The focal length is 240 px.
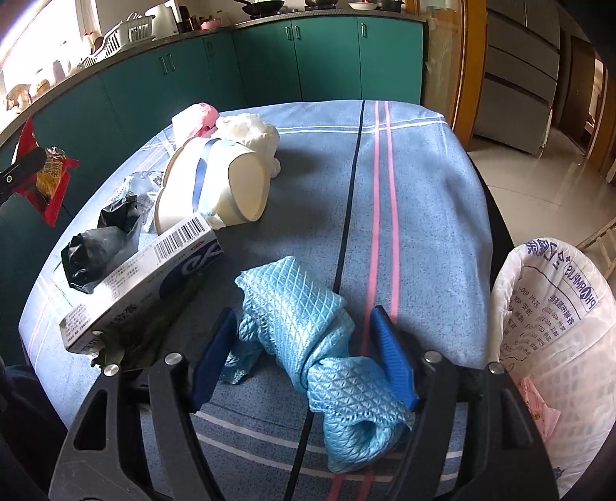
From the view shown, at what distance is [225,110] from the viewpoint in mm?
1258

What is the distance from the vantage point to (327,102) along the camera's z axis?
1.082ft

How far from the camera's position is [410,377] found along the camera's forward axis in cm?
6.4

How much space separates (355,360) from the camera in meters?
0.081

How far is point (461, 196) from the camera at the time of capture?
16.9 cm

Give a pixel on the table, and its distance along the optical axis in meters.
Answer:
(424, 162), 0.197 meters

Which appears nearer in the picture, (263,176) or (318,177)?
(263,176)

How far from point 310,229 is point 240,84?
1.712 meters

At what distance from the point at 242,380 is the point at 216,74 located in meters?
1.546

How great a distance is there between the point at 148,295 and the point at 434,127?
29.9cm

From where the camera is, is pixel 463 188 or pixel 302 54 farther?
pixel 302 54

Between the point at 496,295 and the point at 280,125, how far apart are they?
307 mm

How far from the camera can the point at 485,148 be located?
1106mm

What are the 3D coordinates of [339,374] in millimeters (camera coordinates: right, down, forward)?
(12, 45, 76)

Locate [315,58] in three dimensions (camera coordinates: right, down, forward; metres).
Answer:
(0.066, -1.246, 1.172)

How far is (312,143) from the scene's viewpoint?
24.2 centimetres

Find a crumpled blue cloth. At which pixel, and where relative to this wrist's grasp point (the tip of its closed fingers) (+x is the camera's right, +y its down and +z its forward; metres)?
(304, 332), offset (-0.001, -0.005, -0.042)

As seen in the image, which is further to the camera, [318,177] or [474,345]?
[318,177]

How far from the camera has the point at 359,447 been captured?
0.211 feet

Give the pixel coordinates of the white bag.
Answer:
(554,328)
